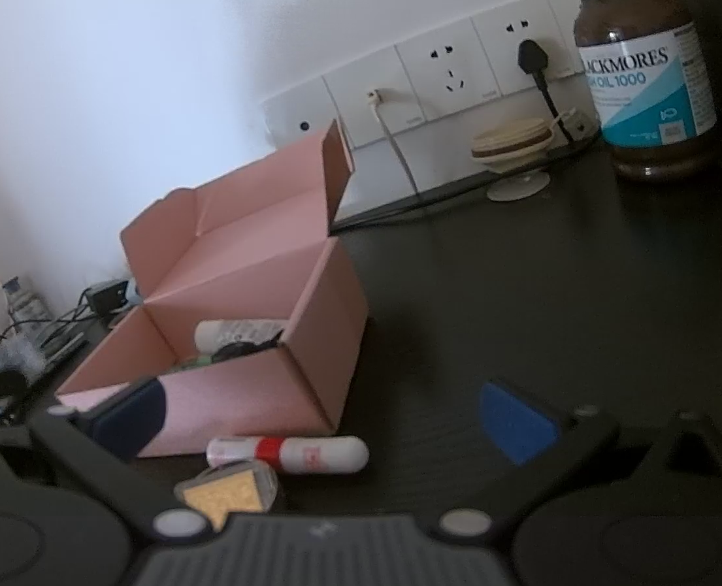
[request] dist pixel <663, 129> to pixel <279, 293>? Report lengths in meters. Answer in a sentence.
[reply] That's roughly 0.291 m.
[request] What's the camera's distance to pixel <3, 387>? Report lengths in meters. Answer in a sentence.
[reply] I'd estimate 0.192 m.
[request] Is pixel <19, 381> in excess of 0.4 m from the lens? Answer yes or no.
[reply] no
